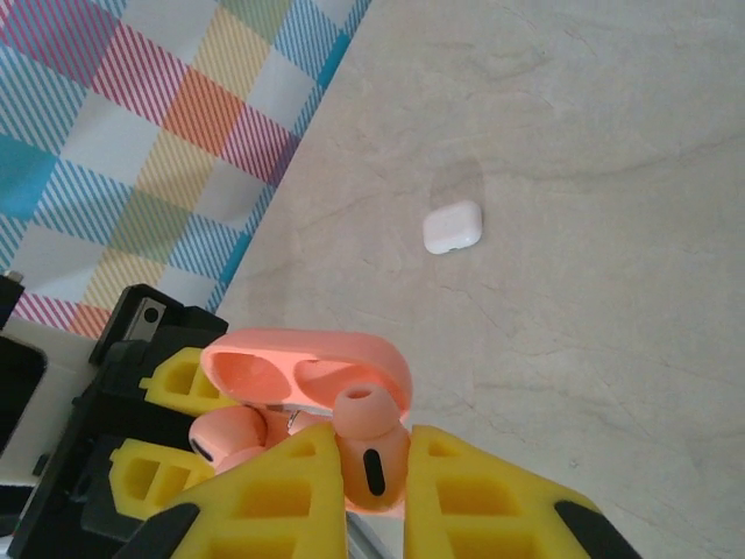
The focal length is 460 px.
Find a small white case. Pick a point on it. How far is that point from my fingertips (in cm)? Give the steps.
Where the fingertips would meet: pixel (374, 453), depth ~ 9.3 cm
Small white case: pixel (454, 226), depth ~ 42.4 cm
Forward = object depth - fingertip depth = 42.4 - 9.3 = 33.1 cm
Right of the fingertips ~ 8.0 cm
Down from the fingertips ~ -8.6 cm
Straight-line distance = sqrt(forward**2 + right**2 + down**2) = sqrt(33.1**2 + 8.0**2 + (-8.6)**2) = 35.1 cm
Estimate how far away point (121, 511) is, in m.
0.126
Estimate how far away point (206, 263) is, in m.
0.709
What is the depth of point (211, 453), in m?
0.110
